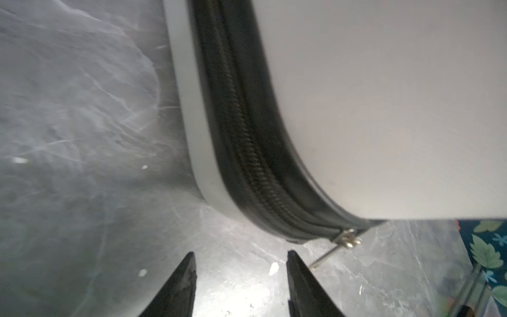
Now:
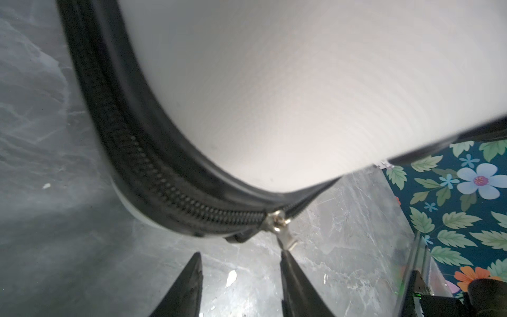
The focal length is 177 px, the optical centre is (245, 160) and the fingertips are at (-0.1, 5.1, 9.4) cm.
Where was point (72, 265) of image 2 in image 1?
[160, 231]
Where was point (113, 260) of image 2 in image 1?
[186, 234]
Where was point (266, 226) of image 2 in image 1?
[340, 241]
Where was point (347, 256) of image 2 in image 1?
[387, 273]
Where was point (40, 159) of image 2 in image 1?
[141, 145]
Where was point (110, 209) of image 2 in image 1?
[185, 191]
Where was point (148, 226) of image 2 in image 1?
[212, 211]
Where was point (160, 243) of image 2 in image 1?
[219, 227]
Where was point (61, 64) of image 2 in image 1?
[155, 65]
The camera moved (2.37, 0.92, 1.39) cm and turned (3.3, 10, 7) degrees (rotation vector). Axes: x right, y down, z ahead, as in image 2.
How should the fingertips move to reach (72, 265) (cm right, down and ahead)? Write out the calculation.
Same point in image 1: (160, 231)
Lens distortion: small
Without the rotation = (160, 231) rotated by (-3.3, -10, -7) degrees = (127, 265)
Shift in x = 127 − 72 = 55 px
Pixels from centre = 127 − 245 = -118 px
Depth = (focal length × move right − pixels from centre × move ahead) ÷ shift = (177 × 2.37 − (-118) × 1.39) ÷ 55 = (419.49 − (-164.02)) ÷ 55 = 583.51 ÷ 55 = 10.6 cm
Right of the camera ≈ -10.4 cm
Down from the camera ≈ 5.8 cm
From the fingertips = (right, down, depth) − fingertips = (-10.4, 5.8, 10.6) − (-0.1, 5.1, 9.4) = (-10.3, 0.7, 1.2) cm
Between the fingers? no
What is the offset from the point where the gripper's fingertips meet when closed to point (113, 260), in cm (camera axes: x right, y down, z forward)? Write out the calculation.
Same point in image 1: (186, 234)
Lens distortion: small
Without the rotation = (186, 234) rotated by (-3.3, -10, -7) degrees = (158, 262)
Shift in x = 158 − 113 = 45 px
Pixels from centre = 158 − 245 = -87 px
Depth = (focal length × move right − pixels from centre × move ahead) ÷ shift = (177 × 2.37 − (-87) × 1.39) ÷ 45 = (419.49 − (-120.93)) ÷ 45 = 540.42 ÷ 45 = 12.0 cm
Right of the camera ≈ -9.0 cm
Down from the camera ≈ 6.3 cm
From the fingertips = (right, down, depth) − fingertips = (-9.0, 6.3, 12.0) − (-0.1, 5.1, 9.4) = (-8.9, 1.2, 2.6) cm
Between the fingers? no
